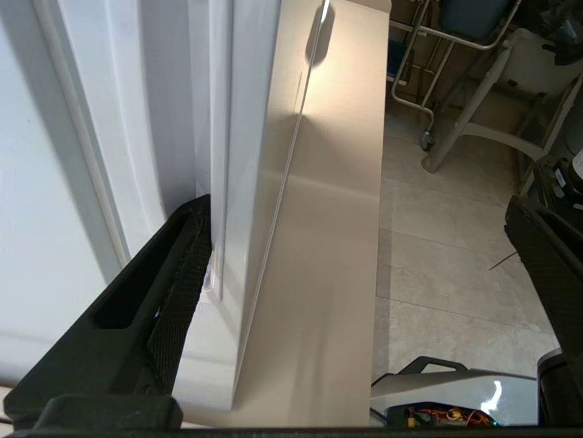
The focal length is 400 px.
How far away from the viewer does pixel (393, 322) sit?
~1.46 m.
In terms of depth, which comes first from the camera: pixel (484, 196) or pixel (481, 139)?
Pixel (484, 196).
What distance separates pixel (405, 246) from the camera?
~1.70 m.
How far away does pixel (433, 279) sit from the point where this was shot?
~1.63 m.
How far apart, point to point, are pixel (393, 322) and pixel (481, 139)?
~1.47 m.
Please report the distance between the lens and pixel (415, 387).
~1.09 m.
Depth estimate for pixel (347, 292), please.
~0.37 m.
